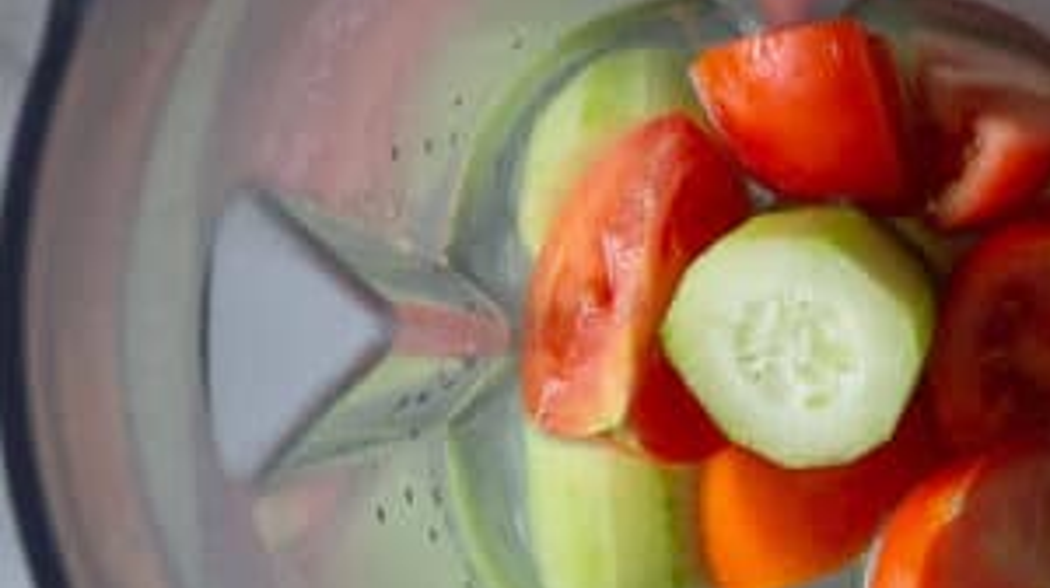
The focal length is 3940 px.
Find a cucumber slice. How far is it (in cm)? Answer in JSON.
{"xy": [803, 334], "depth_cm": 58.5}
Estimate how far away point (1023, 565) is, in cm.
59.5
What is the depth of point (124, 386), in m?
0.536
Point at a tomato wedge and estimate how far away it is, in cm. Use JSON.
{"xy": [621, 271], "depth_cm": 59.6}
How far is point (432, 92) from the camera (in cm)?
60.7
